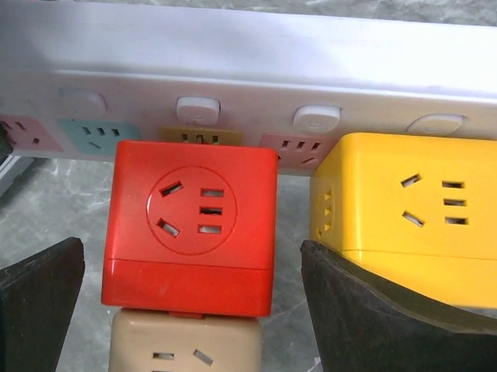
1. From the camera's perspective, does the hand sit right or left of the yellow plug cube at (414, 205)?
left
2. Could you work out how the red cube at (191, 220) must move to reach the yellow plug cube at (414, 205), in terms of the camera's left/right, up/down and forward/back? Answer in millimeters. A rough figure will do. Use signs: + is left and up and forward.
[-76, +5, -2]
